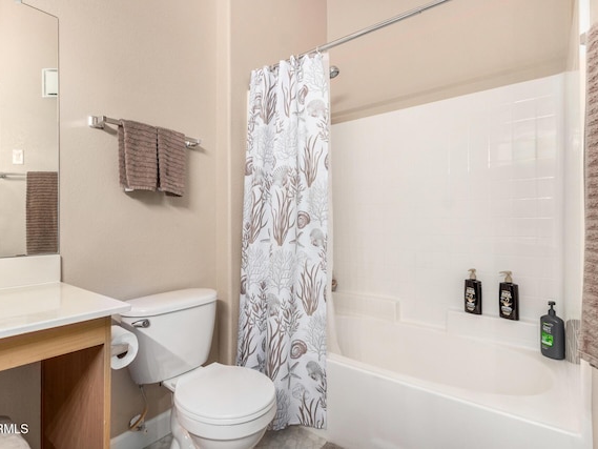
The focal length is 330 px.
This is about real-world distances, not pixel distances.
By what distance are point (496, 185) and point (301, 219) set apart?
1168mm

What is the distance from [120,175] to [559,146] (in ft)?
7.24

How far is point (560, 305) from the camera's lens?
172 centimetres

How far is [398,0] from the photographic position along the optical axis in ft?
7.60

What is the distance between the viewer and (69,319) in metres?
0.87

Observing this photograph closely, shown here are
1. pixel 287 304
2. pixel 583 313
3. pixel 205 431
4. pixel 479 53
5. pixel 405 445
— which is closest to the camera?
pixel 583 313

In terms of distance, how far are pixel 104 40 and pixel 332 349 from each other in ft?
5.92

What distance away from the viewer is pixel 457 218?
2.03m

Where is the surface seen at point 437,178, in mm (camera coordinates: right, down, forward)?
(882, -295, 2098)

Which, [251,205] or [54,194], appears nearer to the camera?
[54,194]

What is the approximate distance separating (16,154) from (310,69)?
4.40 feet

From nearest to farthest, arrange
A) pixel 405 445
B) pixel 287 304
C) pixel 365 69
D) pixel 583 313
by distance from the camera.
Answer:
pixel 583 313
pixel 405 445
pixel 287 304
pixel 365 69

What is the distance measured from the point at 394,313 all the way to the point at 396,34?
1.94 metres

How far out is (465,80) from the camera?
6.74 ft

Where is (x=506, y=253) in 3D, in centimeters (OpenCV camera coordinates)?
(117, 17, 187)

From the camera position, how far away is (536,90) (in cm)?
180

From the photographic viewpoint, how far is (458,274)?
2.01 meters

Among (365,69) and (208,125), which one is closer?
(208,125)

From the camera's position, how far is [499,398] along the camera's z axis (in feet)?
4.05

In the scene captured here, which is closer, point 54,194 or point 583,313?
point 583,313

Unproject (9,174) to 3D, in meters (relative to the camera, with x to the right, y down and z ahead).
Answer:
(-1.10, -0.19, 1.21)

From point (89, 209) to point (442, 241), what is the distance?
195cm

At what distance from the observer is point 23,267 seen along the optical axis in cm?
122
